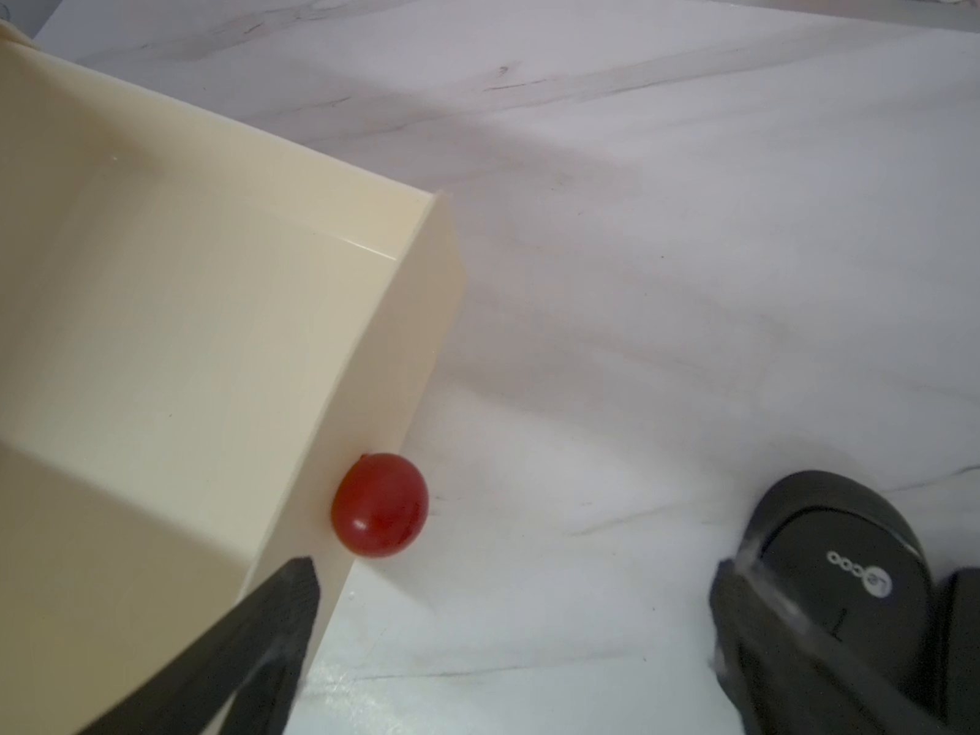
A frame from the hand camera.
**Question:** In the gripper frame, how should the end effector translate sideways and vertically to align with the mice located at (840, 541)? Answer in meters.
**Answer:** Right 0.124 meters; down 0.041 meters

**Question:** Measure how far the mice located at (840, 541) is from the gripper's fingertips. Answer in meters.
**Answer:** 0.139 meters

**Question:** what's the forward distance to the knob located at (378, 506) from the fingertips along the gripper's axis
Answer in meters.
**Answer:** 0.035 meters

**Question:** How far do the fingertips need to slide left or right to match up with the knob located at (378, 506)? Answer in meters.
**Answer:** Left 0.044 meters

